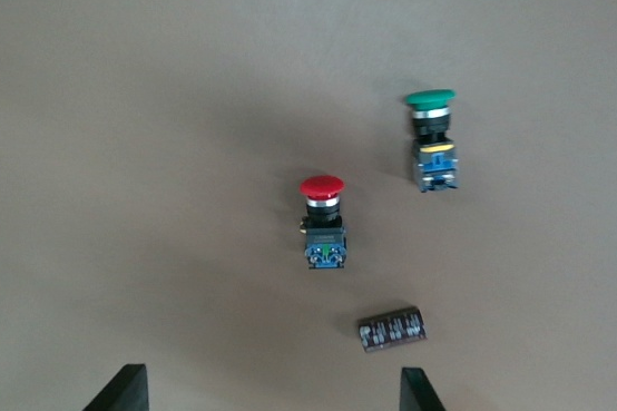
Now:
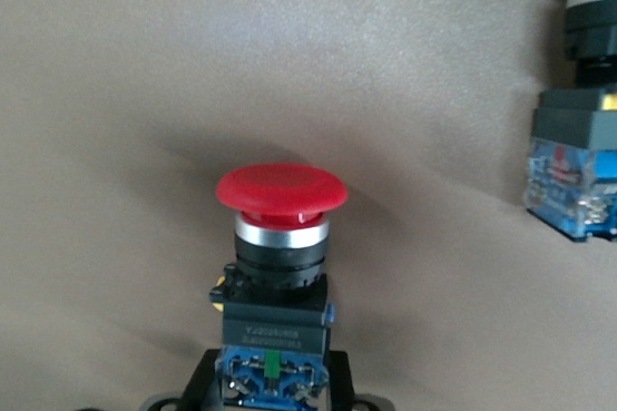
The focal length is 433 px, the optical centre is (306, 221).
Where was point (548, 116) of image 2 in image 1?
[413, 149]
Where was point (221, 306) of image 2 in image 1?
[304, 231]
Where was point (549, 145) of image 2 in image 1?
[414, 159]
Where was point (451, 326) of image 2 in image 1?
[391, 232]
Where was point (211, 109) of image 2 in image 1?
[290, 154]
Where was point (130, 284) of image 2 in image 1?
[259, 226]
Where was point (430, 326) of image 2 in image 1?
[383, 232]
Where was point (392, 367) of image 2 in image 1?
[369, 251]
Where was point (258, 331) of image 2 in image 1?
[316, 235]
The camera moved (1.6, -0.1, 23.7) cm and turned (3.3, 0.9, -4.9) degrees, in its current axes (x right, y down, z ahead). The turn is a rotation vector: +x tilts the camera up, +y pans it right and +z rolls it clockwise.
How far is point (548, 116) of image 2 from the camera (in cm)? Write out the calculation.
Same point in image 1: (413, 149)
Lens distortion: small
With the camera's turn undone = (413, 149) rotated by (-3.3, -0.9, 4.9) degrees = (410, 184)
Shift in x = 410 - 548 = -138 px
Pixels from centre = 410 - 306 = 104 px
Depth = (focal length · move right - pixels from centre · move ahead) / shift = (433 · 1.6 - 104 · 23.7) / (-138) = (692.8 - 2464.8) / (-138) = -1772 / (-138) = 12.8 cm
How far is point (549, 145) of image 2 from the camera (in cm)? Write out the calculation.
Same point in image 1: (414, 159)
Lens distortion: small
With the camera's turn undone = (414, 159) rotated by (-3.3, -0.9, 4.9) degrees = (410, 193)
Shift in x = 410 - 549 = -139 px
Pixels from centre = 410 - 306 = 104 px
Depth = (focal length · move right - pixels from centre · move ahead) / shift = (433 · 1.6 - 104 · 23.7) / (-139) = (692.8 - 2464.8) / (-139) = -1772 / (-139) = 12.7 cm
